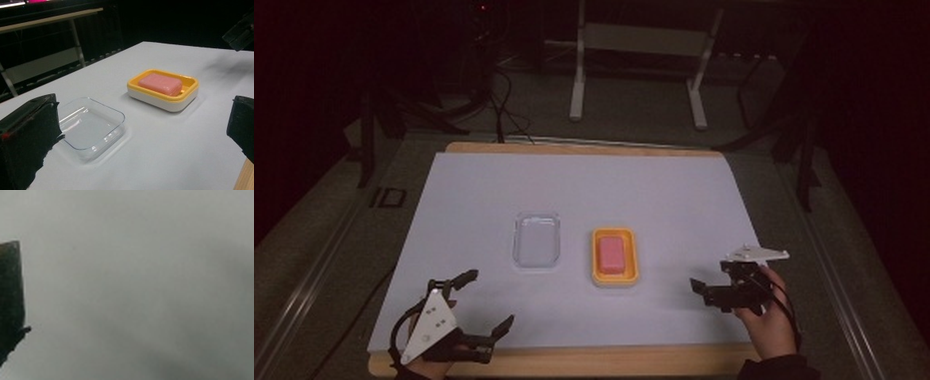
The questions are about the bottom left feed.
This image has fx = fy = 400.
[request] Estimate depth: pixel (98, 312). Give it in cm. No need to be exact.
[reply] Approximately 18 centimeters.
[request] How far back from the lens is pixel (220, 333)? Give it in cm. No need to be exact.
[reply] 17 centimeters.
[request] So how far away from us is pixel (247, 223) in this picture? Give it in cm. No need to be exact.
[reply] Depth: 18 centimeters.
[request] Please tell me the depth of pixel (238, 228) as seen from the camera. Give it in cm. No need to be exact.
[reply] It's 18 centimeters away.
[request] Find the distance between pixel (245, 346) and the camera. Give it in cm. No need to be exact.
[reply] The depth is 17 centimeters.
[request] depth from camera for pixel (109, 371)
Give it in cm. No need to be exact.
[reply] About 17 centimeters from the camera.
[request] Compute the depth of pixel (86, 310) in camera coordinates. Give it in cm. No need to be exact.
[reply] It's roughly 18 centimeters from the lens.
